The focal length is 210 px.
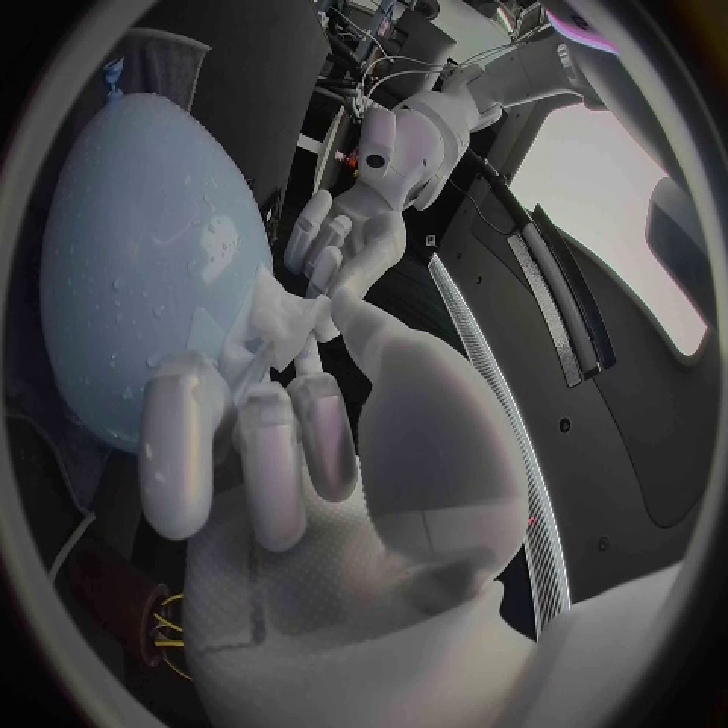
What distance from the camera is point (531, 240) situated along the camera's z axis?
38.3cm

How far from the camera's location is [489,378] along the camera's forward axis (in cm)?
136.6
